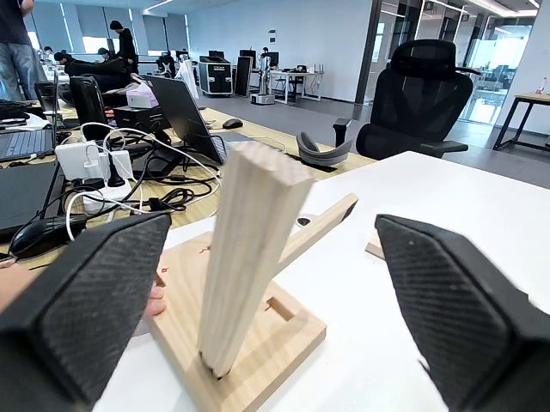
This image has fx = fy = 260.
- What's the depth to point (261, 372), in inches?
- 9.6 inches.
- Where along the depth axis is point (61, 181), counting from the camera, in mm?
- 608 millimetres.
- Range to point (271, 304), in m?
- 0.323 metres.
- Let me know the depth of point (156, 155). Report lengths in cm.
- 74.8 centimetres.
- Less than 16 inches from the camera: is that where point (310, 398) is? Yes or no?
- Yes.
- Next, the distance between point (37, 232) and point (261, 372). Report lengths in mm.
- 423 millimetres.
